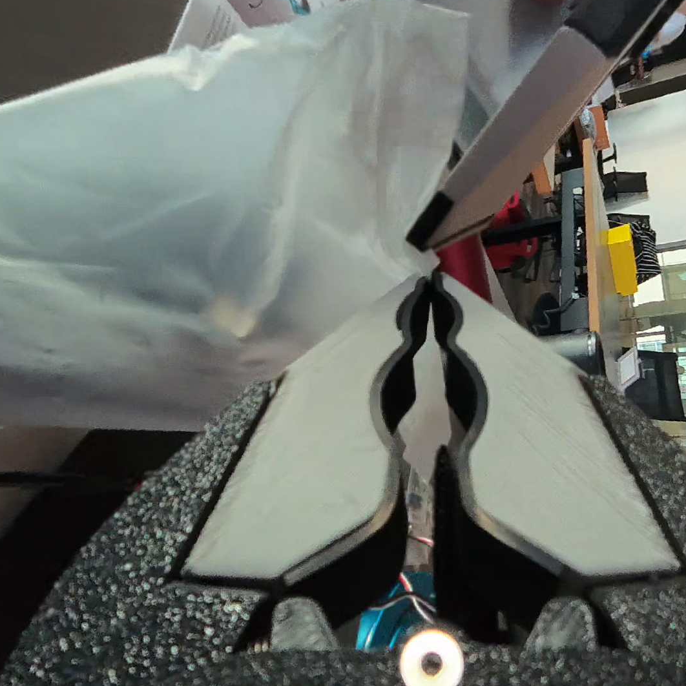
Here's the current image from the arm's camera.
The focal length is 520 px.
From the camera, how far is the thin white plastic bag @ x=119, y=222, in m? 0.143 m.
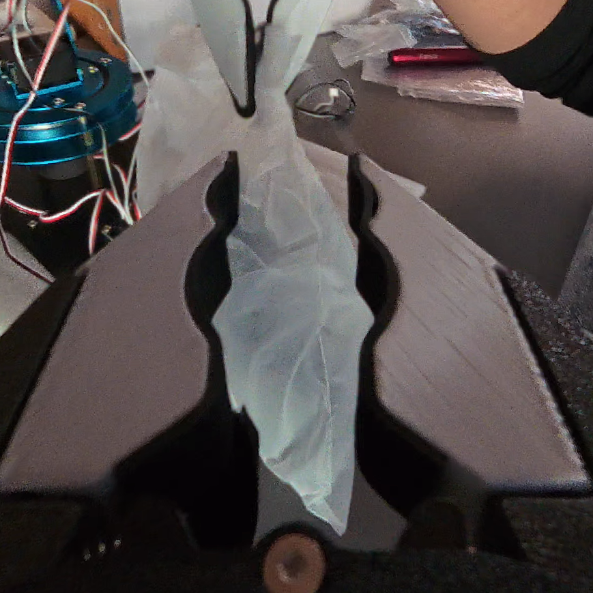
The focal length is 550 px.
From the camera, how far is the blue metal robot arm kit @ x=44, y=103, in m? 0.346 m.
